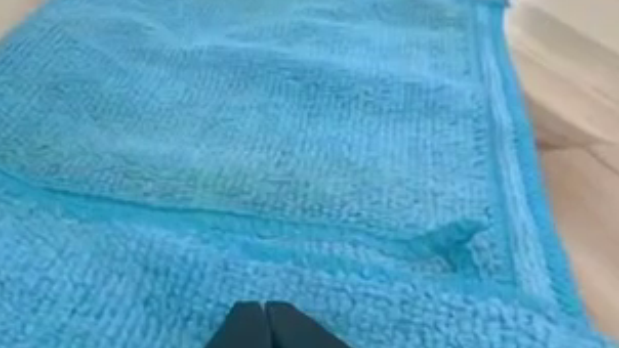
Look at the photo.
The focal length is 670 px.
- camera-to-spot at pixel (611, 308) distance (centimeters): 13.8
- camera depth of the spot at pixel (134, 287) (centimeters): 11.7
- range to the spot at pixel (111, 330) (centimeters): 10.9
- spatial distance the spot at pixel (134, 287) to the spot at pixel (111, 330) (centimeters): 1.1
- depth to the spot at pixel (335, 267) (centimeters): 13.1
- depth at the spot at pixel (460, 74) (centimeters): 21.2
